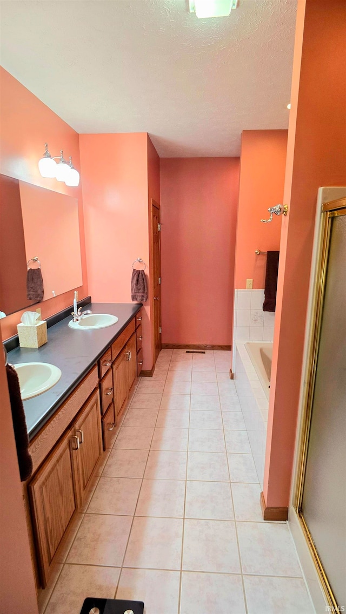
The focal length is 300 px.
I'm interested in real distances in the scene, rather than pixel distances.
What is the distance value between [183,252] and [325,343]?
111 inches

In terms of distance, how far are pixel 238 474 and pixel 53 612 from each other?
1206 mm

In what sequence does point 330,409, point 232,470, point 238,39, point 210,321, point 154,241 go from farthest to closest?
point 210,321
point 154,241
point 232,470
point 238,39
point 330,409

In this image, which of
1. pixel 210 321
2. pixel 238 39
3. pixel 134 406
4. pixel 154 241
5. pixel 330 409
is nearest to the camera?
pixel 330 409

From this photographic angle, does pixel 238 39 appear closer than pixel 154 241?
Yes

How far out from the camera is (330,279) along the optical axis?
127 cm

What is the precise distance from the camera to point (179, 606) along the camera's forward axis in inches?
50.5

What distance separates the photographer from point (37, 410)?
1228 mm

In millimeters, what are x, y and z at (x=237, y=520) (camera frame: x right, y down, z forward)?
(360, 1193, 1679)

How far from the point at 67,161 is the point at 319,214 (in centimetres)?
212

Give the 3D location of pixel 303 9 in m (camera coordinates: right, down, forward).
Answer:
(0.52, -1.18, 1.19)

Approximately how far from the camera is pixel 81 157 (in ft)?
9.75

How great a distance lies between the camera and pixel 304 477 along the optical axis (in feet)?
4.95

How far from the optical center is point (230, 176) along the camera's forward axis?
3715mm

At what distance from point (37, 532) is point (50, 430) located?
1.22 feet

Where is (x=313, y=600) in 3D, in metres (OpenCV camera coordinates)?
(0.60, 1.25, 1.28)

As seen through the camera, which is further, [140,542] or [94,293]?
[94,293]

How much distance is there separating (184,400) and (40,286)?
1659mm

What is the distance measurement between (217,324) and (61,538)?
3039 millimetres

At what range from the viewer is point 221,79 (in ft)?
6.18

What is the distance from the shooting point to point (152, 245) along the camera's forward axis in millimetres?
3232

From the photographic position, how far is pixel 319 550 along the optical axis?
1290 millimetres

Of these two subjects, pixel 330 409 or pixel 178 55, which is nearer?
pixel 330 409
